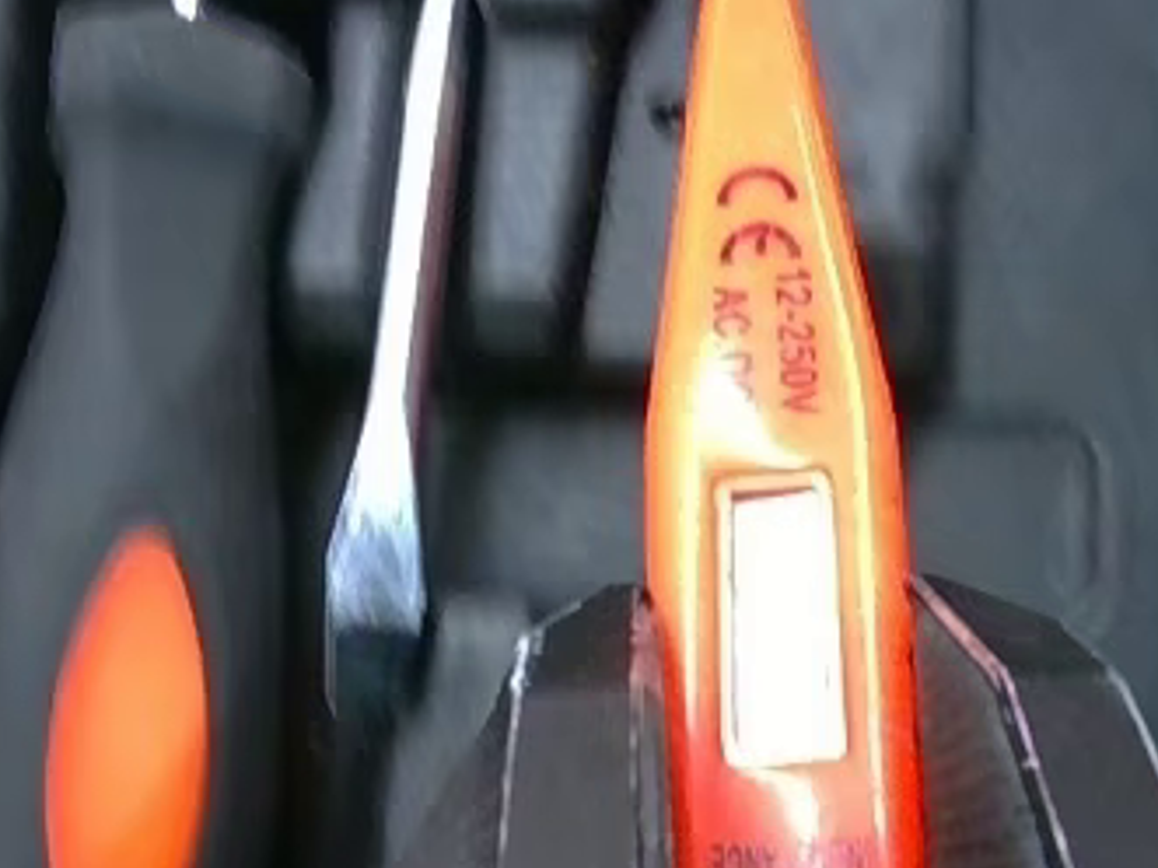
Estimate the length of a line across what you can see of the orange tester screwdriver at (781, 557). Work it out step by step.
Real size: about 1.7 cm
Edges: (647, 563), (903, 552)
Size in pixels = sqrt((903 - 647)^2 + (563 - 552)^2) = 256 px
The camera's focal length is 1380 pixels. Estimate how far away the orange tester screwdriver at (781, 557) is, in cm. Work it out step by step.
Distance from the camera = focal length * real size / size in pixels = 1380 * 1.7 / 256 = 9.2 cm
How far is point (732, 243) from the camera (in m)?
0.100
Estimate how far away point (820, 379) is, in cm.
9.5
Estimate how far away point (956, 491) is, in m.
0.124
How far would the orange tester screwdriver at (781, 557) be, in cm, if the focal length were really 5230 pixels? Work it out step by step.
Distance from the camera = focal length * real size / size in pixels = 5230 * 1.7 / 256 = 34.7 cm
